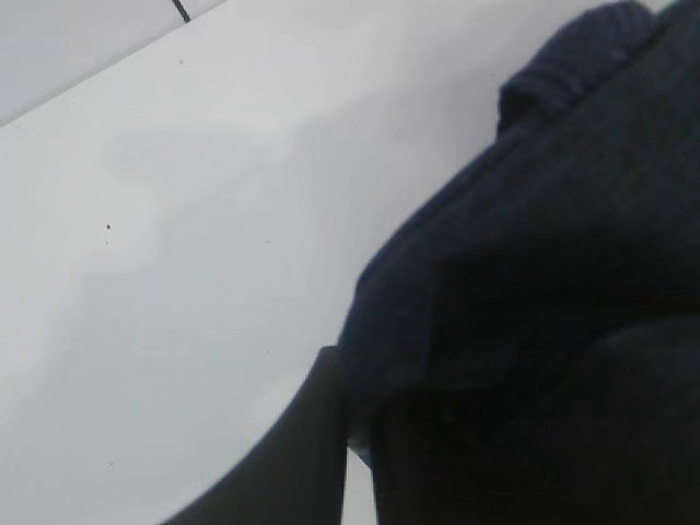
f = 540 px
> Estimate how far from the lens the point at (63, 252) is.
27.0cm, roughly.
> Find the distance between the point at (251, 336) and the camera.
About 23.4cm from the camera.
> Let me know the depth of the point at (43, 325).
I'd say 25.3cm.
